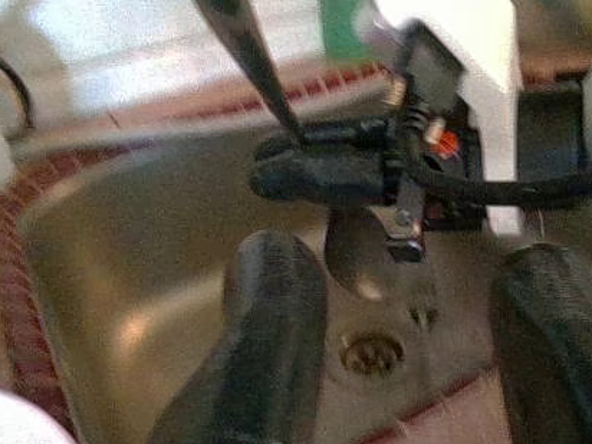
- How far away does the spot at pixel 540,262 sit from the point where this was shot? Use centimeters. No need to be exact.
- 9 centimeters.
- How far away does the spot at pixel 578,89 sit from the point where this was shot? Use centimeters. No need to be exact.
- 20 centimeters.
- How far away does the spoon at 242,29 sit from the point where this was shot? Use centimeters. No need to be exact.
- 19 centimeters.
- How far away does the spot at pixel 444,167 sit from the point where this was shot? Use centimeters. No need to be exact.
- 18 centimeters.
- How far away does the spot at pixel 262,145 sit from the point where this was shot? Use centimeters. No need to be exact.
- 25 centimeters.
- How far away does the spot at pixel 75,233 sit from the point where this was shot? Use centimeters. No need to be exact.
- 42 centimeters.
